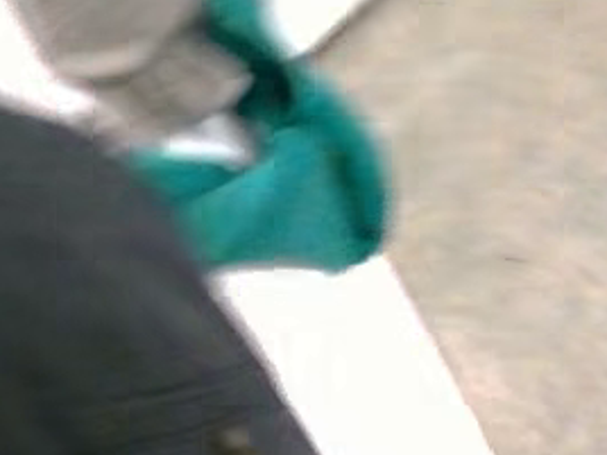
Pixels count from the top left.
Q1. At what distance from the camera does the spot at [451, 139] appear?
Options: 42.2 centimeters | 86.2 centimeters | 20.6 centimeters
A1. 86.2 centimeters

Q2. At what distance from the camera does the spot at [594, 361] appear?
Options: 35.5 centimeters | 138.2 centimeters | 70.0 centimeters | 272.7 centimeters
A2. 70.0 centimeters

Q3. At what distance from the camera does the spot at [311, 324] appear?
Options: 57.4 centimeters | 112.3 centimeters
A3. 57.4 centimeters

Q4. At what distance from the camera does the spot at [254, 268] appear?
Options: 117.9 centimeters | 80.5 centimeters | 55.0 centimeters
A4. 55.0 centimeters

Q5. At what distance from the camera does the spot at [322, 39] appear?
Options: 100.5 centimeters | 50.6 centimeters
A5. 100.5 centimeters

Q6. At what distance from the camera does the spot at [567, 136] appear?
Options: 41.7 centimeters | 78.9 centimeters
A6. 78.9 centimeters

